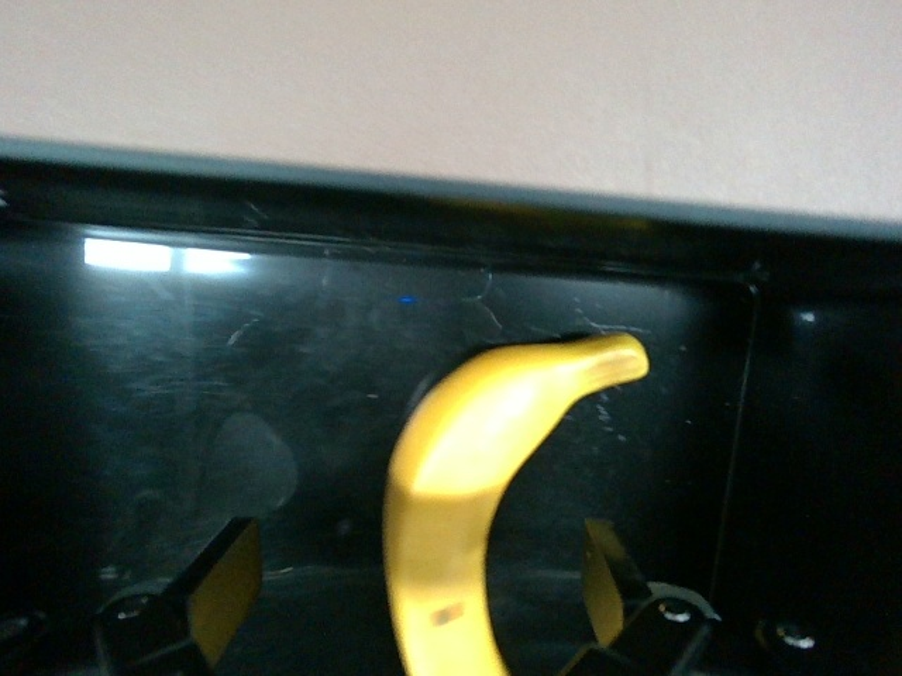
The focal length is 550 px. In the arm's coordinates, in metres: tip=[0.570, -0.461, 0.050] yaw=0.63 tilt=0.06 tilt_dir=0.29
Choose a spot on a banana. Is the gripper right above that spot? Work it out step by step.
Banana: at (465, 480)
Spot straight below the gripper: (421, 536)
Offset right in the image ≈ 0.015 m
Offset up in the image ≈ 0.017 m
Image right, in the arm's axes = (cos(yaw), sin(yaw)) = (cos(0.63), sin(0.63)) = (0.808, 0.589)
Image up, in the arm's axes = (-sin(yaw), cos(yaw)) = (-0.589, 0.808)
Move = offset right × image right + offset up × image up = 0.015 × (0.808, 0.589) + 0.017 × (-0.589, 0.808) = (0.002, 0.023) m
Goal = tip + move = (0.570, -0.461) + (0.002, 0.023) = (0.572, -0.438) m
Length of the move = √(0.002² + 0.023²) = 0.023 m
Lined up (within 0.02 m)? 0.023 ≥ 0.02, so no
